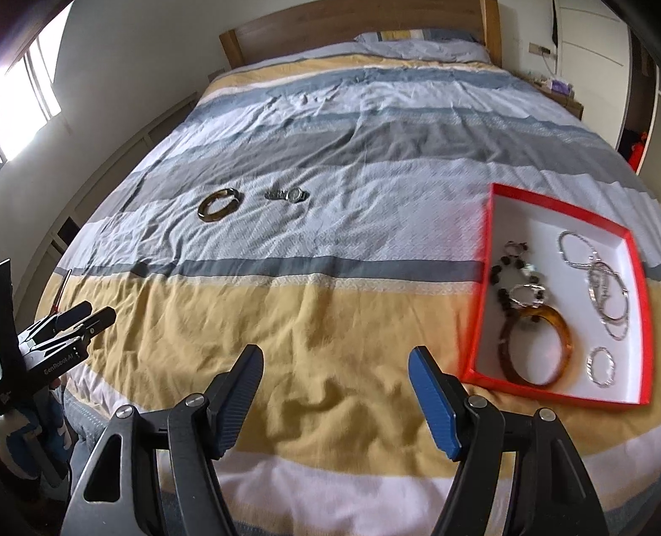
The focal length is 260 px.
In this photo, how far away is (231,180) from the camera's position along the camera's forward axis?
0.421 m

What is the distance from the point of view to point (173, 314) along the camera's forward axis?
0.861ft

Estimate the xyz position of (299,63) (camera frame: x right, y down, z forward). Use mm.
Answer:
(-173, -1106, 1066)

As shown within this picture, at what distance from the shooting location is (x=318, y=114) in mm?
549

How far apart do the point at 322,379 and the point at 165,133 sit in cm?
206.6

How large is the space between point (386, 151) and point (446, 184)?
0.403ft

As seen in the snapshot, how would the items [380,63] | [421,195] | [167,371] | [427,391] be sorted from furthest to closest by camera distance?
[380,63], [421,195], [167,371], [427,391]

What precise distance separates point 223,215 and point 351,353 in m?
0.280

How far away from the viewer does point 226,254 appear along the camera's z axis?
30.2 centimetres

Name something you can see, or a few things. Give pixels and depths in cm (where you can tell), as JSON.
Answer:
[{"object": "red-rimmed white box", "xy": [489, 264]}, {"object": "nightstand", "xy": [575, 108]}, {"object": "small silver watch", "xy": [287, 194], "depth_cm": 35.2}, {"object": "brown bangle", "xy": [220, 203]}, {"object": "amber bangle", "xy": [536, 347]}]

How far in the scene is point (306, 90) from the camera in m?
0.782

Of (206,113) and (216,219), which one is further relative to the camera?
(206,113)

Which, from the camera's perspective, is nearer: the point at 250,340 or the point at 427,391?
the point at 427,391

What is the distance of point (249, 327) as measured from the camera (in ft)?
0.766

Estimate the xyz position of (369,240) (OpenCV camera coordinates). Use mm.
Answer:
(40, -28, 267)

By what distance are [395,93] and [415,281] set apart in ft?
2.038

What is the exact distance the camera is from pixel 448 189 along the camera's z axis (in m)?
0.286

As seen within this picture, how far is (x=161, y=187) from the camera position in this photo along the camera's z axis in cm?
51.9
